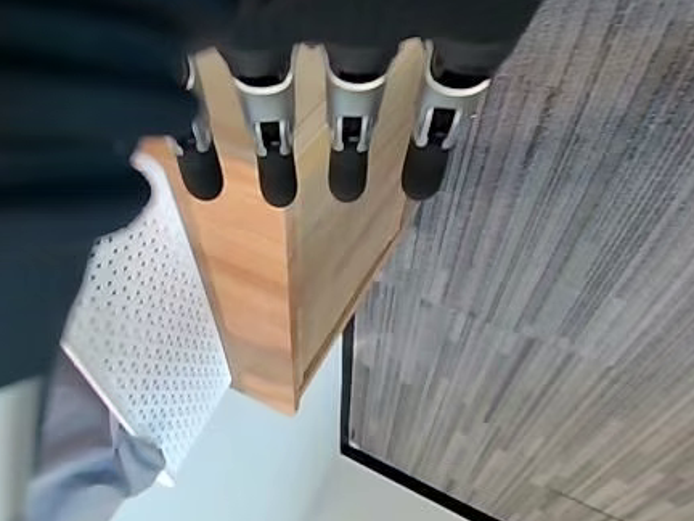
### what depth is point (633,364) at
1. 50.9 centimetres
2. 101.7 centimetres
2. 101.7 centimetres

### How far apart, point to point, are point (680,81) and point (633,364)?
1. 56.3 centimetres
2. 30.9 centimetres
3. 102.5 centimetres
1. 56.3 centimetres

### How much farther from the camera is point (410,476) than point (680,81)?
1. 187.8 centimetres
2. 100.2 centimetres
2. 100.2 centimetres

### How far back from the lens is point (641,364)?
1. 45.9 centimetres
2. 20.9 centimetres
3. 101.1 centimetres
3. 101.1 centimetres

